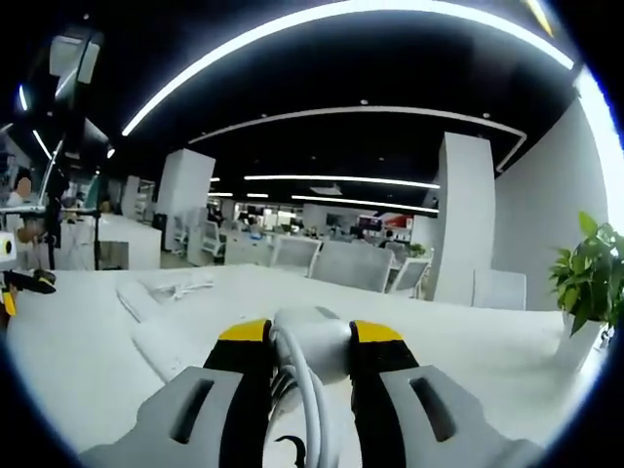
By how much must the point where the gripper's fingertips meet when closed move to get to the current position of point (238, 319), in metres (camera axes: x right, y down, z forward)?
(-0.187, 0.153, 0.320)

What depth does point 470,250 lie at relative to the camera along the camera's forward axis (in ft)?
6.466

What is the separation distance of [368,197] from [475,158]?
117.86 inches

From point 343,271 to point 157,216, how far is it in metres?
4.847

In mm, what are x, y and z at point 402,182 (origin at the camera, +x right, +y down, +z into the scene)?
(2048, -1130, 4212)

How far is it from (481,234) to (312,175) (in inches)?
151.54

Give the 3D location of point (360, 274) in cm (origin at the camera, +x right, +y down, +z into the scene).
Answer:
(26.0, 21.7, 104.9)

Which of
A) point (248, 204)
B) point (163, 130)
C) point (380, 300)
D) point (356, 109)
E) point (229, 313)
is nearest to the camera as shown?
point (229, 313)

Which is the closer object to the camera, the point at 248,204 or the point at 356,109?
the point at 356,109

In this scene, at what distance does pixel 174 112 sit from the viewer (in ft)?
8.652

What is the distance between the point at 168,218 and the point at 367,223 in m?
4.774

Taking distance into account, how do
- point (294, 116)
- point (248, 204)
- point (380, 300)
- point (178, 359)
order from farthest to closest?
point (248, 204), point (294, 116), point (380, 300), point (178, 359)

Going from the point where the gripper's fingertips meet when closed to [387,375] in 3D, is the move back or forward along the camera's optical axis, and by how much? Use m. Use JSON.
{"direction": "back", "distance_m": 0.066}

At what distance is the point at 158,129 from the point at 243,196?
9.403ft

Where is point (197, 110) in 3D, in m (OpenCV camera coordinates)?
(-1.925, -2.082, 2.657)

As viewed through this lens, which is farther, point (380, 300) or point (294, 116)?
point (294, 116)

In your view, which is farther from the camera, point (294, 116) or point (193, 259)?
point (193, 259)

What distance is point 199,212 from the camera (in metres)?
3.764

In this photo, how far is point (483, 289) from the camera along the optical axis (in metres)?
1.862

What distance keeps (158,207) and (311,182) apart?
4.096 meters

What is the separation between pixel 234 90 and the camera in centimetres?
218.9

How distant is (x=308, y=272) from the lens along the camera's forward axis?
1995mm

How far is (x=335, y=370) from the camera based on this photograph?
0.087 m

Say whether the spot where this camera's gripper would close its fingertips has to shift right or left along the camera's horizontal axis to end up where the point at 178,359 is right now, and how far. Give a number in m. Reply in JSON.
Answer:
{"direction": "left", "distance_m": 0.198}

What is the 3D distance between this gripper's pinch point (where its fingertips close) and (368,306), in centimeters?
61.4

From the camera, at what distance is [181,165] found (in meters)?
4.046

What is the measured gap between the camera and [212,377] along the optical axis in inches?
2.26
